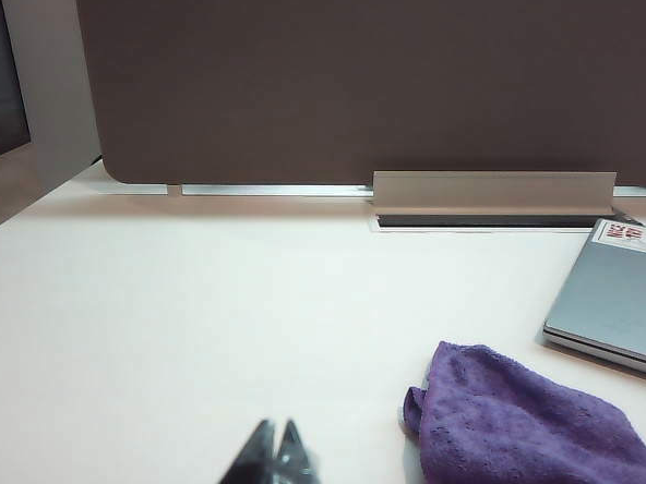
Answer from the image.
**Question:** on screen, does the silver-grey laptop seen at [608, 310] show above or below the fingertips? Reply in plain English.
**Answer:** The silver-grey laptop seen at [608, 310] appears above the fingertips in the photo.

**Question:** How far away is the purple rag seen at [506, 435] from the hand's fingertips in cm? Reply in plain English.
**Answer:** Distance from the fingertips to the purple rag seen at [506, 435]: 24.9cm.

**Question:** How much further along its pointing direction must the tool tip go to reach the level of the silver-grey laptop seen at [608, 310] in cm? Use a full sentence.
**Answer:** The approach-axis offset between the TCP and the silver-grey laptop seen at [608, 310] is 30.0cm.

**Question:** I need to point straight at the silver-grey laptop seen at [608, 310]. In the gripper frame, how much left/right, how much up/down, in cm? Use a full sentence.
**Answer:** The alignment correction needed for the silver-grey laptop seen at [608, 310] in the end effector's frame is 26.1cm right and 19.2cm down.

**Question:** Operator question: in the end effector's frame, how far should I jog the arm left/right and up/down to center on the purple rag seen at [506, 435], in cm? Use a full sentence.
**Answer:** In the gripper's own frame, pointing the fingers straight at the purple rag seen at [506, 435] calls for a shift of 11.7cm right and 16.8cm down.

